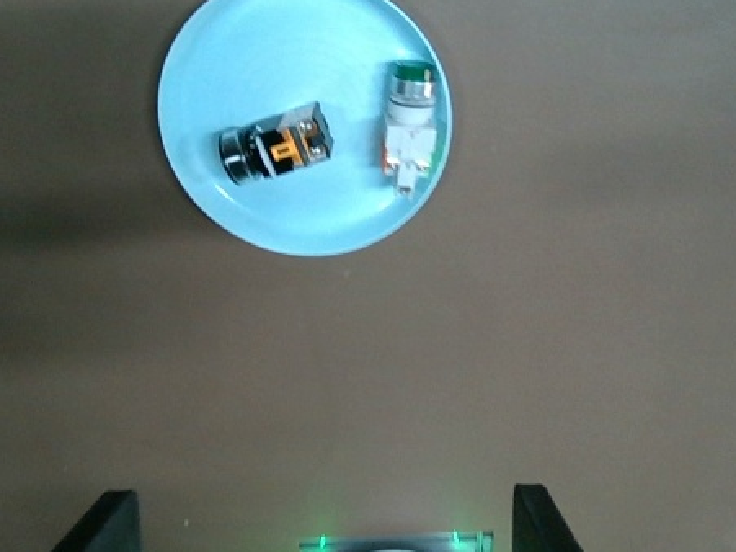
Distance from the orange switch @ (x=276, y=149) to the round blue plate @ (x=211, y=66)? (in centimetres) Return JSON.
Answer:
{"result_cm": 6.8}
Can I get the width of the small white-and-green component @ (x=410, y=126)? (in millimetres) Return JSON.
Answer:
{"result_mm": 30}
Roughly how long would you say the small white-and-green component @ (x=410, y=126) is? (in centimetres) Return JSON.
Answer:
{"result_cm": 7.9}
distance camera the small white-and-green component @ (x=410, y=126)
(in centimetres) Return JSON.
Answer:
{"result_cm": 38.5}
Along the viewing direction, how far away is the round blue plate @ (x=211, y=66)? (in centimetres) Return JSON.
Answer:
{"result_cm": 39.5}
